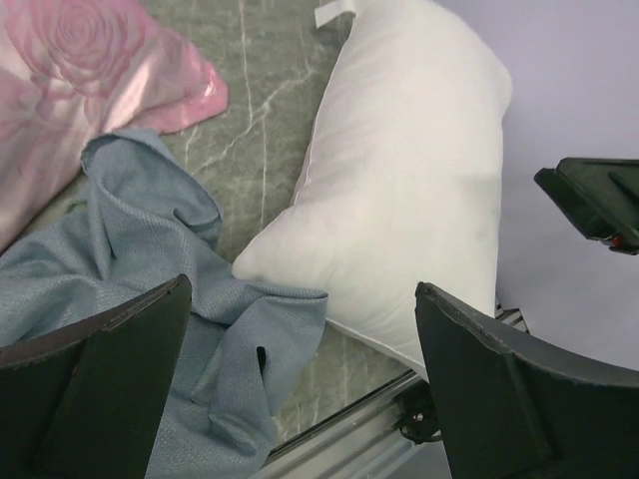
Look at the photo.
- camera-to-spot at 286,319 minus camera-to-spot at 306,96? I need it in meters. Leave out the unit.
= -0.304
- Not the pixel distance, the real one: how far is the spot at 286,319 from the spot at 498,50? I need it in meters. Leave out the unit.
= 0.681
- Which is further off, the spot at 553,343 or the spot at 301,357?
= spot at 553,343
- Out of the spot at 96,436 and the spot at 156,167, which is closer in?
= spot at 96,436
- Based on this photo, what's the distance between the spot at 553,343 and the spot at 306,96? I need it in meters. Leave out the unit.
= 0.648
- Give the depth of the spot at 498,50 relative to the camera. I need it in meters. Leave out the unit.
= 0.721
